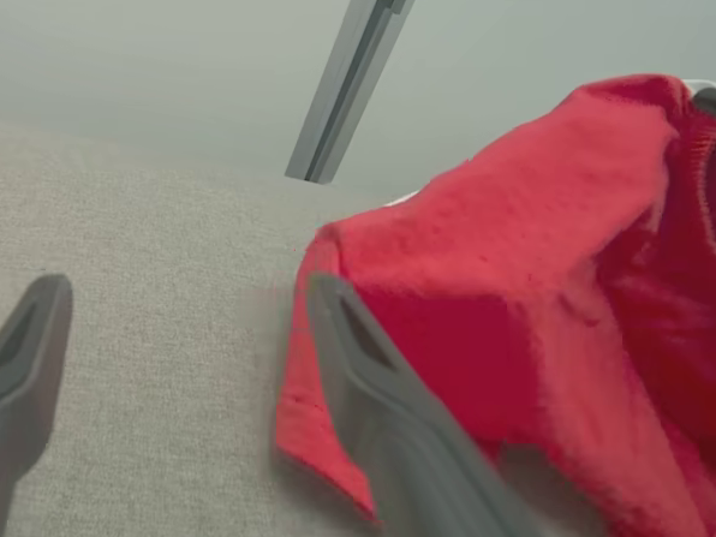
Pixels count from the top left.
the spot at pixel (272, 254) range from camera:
33.9 cm.
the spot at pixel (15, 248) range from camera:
25.2 cm.
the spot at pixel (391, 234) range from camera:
23.1 cm.
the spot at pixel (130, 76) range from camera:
64.1 cm.
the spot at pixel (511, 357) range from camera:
22.2 cm.
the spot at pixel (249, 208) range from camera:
38.5 cm.
